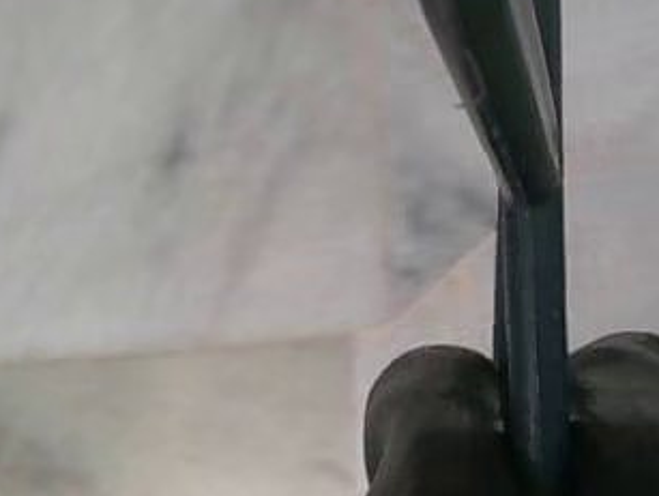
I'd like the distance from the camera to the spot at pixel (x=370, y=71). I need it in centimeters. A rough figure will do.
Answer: 67 cm
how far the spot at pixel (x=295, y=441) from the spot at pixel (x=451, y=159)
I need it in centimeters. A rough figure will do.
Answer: 24 cm
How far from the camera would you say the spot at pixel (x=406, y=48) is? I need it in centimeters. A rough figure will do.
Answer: 66 cm
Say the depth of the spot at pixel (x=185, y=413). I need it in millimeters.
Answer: 695 mm
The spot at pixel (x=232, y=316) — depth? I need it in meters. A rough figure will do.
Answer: 0.69 m
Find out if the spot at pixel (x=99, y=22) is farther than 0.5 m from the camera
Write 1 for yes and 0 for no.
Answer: 1
